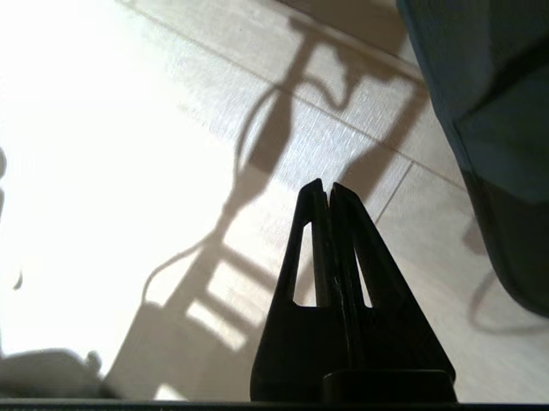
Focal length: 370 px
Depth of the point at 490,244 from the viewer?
about 0.242 meters
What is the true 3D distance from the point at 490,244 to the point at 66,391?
about 0.539 meters
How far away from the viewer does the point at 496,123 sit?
about 0.219 meters
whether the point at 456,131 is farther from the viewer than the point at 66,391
no
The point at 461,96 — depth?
about 0.228 meters
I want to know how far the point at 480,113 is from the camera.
about 0.223 meters
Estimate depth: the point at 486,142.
about 0.223 meters
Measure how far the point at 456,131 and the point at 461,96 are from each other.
about 0.022 meters
